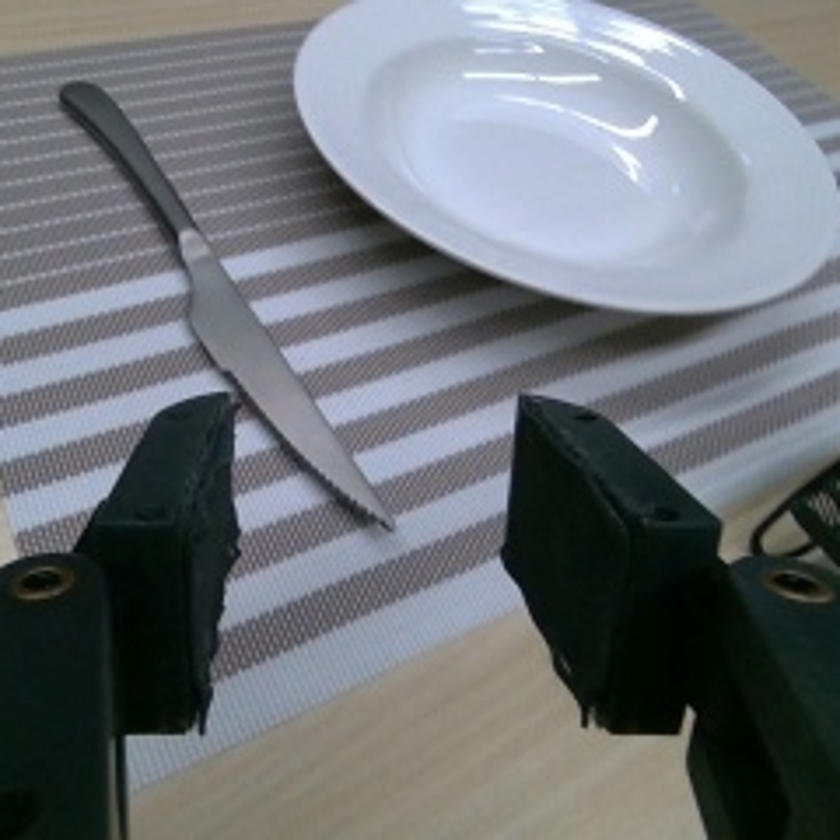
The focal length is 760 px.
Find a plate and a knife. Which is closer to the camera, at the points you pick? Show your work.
Plate: pixel (568, 148), depth: about 32.9 cm
Knife: pixel (218, 306), depth: about 25.1 cm
Compare the depths: 25.1 < 32.9
Closer: knife
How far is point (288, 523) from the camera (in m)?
0.21
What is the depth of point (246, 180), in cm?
29.6
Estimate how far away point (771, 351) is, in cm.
27.9
